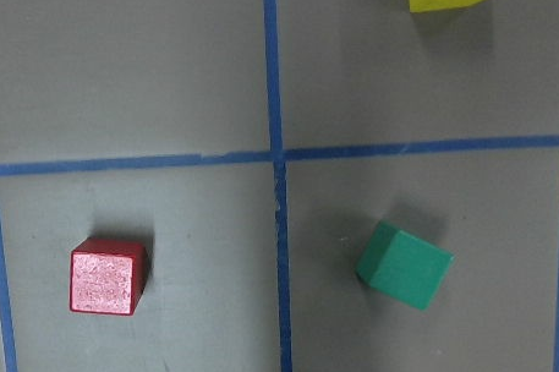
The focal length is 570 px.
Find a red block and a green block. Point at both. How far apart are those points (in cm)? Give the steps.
Red block: pixel (109, 268), depth ≈ 44.0 cm
Green block: pixel (403, 266), depth ≈ 43.7 cm
Difference across the image ≈ 22.7 cm
Depth difference = 44.0 − 43.7 = 0.3 cm
Total distance = √(difference across the image² + depth difference²) = √(22.7² + 0.3²) = 22.7 cm
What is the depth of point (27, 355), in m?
0.51
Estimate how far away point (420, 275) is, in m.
0.44
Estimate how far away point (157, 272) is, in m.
0.49
